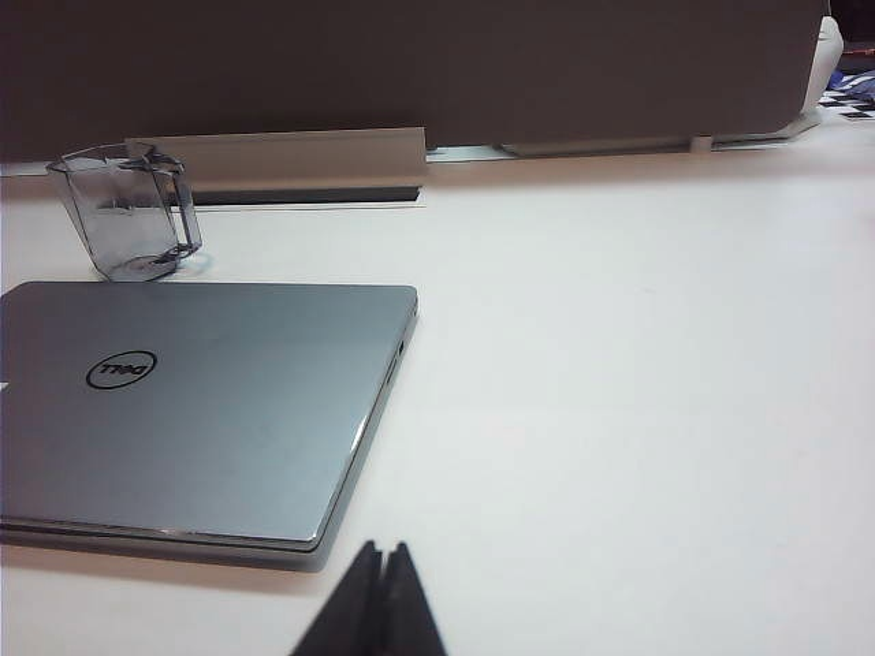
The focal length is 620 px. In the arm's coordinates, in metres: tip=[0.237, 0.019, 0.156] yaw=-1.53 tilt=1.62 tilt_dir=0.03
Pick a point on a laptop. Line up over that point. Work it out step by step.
Laptop: at (186, 420)
Where the gripper would land: below the image
Error right in the image ≈ -0.141 m
Error up in the image ≈ 0.203 m
Image right, in the arm's axes = (cos(yaw), sin(yaw)) = (cos(-1.53), sin(-1.53)) = (0.041, -0.999)
Image up, in the arm's axes = (-sin(yaw), cos(yaw)) = (0.999, 0.041)
Move = error right × image right + error up × image up = -0.141 × (0.041, -0.999) + 0.203 × (0.999, 0.041) = (0.197, 0.149) m
Goal = tip + move = (0.237, 0.019) + (0.197, 0.149) = (0.434, 0.168) m
Length of the move = √(0.197² + 0.149²) = 0.247 m
Lined up to begin with (within 0.02 m)? 0.247 ≥ 0.02, so no
